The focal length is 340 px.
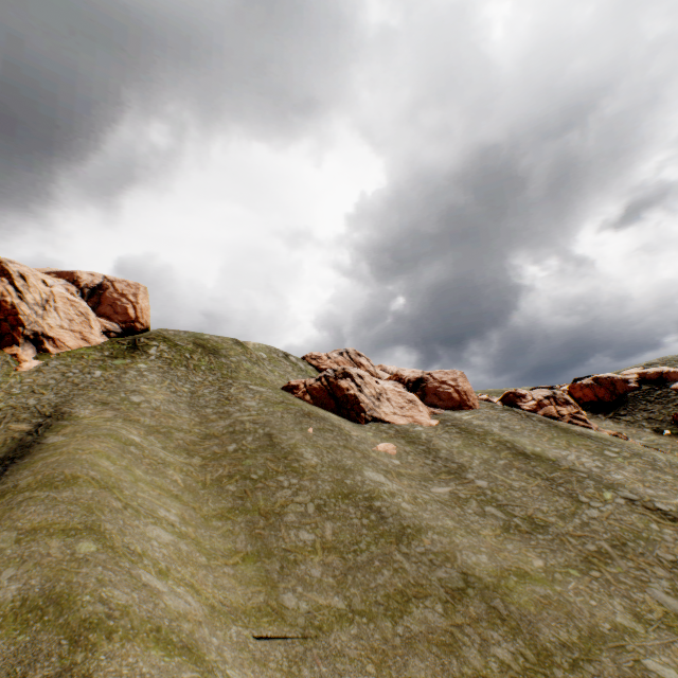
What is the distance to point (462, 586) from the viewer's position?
1547cm

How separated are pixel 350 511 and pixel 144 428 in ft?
53.9

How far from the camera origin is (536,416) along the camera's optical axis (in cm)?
3906

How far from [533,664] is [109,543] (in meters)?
15.9

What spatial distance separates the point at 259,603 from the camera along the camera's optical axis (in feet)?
42.9

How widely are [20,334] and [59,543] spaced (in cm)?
3555

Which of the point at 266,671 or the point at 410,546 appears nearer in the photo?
the point at 266,671

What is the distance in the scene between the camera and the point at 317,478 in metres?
22.3

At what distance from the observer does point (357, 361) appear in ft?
217

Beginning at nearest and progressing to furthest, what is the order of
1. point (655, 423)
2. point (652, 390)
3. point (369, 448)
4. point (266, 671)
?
1. point (266, 671)
2. point (369, 448)
3. point (655, 423)
4. point (652, 390)

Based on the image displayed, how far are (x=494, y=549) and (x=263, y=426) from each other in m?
19.0

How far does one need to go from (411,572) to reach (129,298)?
1981 inches

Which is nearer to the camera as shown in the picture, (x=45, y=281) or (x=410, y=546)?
(x=410, y=546)

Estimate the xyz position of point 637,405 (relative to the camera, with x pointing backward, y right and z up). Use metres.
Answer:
(-48.22, 42.42, -9.42)

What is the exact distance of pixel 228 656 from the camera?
407 inches

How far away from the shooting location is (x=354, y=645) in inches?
487

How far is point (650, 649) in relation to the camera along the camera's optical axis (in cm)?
1366

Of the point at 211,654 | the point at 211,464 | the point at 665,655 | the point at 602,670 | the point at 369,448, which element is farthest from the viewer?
the point at 369,448

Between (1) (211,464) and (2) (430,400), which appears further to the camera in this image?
(2) (430,400)

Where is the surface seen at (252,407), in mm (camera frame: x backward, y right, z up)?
(-33875, -8628, -6828)

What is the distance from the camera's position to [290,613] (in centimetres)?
1298

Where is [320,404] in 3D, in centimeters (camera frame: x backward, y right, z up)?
(-3878, -212, -745)

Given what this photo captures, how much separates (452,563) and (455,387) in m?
29.6
